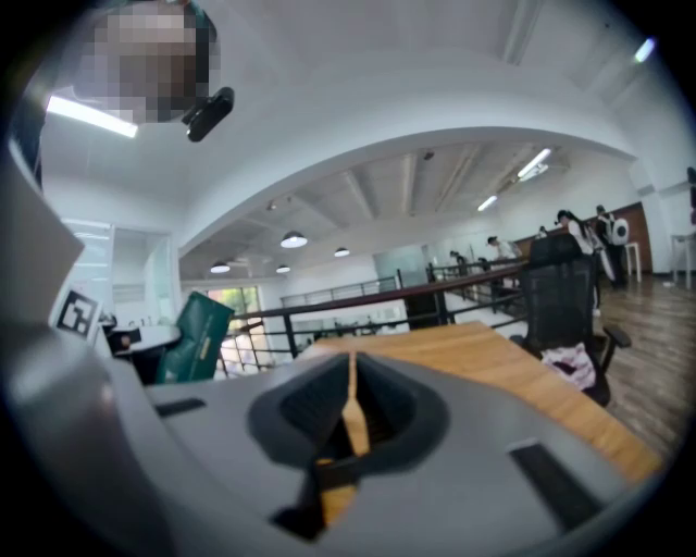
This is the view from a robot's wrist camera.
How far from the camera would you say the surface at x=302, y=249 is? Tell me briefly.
The estimated depth of the surface at x=302, y=249 from the camera is 7.72 metres.
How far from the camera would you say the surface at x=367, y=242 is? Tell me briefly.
The estimated depth of the surface at x=367, y=242 from the camera is 7.11 metres.
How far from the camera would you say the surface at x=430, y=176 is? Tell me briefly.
The estimated depth of the surface at x=430, y=176 from the camera is 3.95 metres.
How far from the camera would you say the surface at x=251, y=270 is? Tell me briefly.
The estimated depth of the surface at x=251, y=270 from the camera is 5.35 metres.
